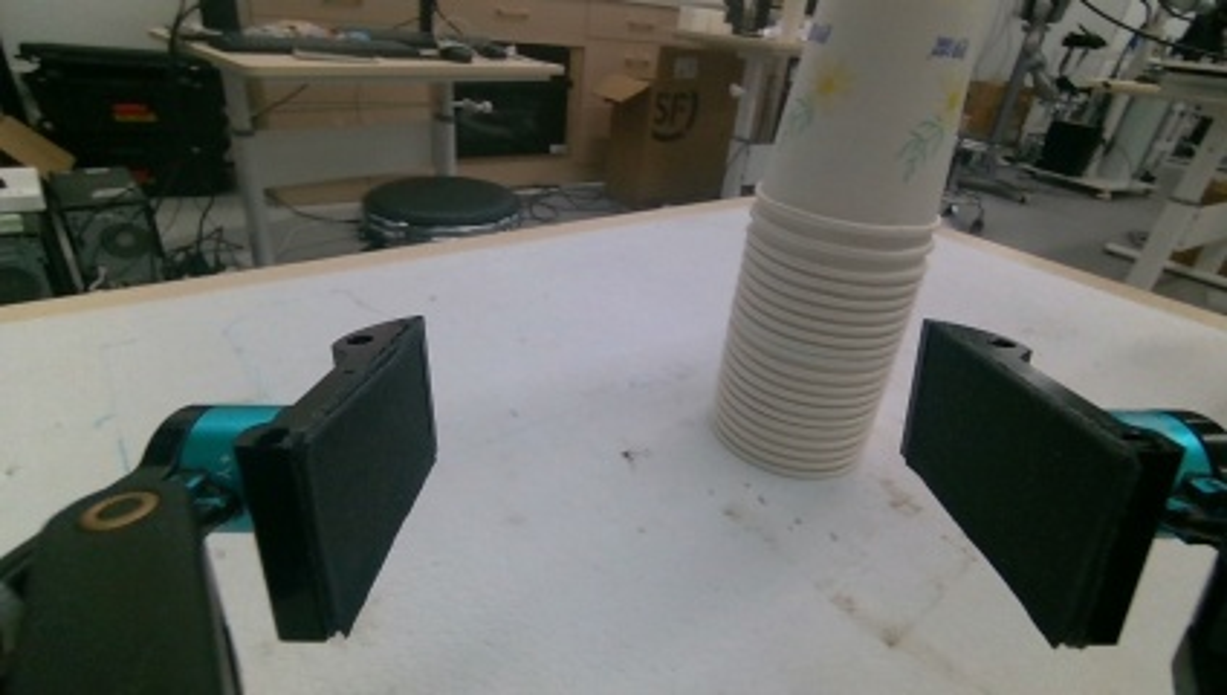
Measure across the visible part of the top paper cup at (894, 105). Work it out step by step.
Real size ≈ 5.7 cm
Opposite edges: (797, 80), (959, 122)
Size in the image = sqrt((959 - 797)^2 + (122 - 80)^2) = 167 px
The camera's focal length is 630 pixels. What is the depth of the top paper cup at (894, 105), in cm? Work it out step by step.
Distance from the camera = focal length * real size / size in the image = 630 * 5.7 / 167 = 21.5 cm
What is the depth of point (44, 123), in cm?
207.3
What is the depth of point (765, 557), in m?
0.231
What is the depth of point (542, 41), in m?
2.616
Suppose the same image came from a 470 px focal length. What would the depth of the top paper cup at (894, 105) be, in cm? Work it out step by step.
Distance from the camera = focal length * real size / size in the image = 470 * 5.7 / 167 = 16.0 cm
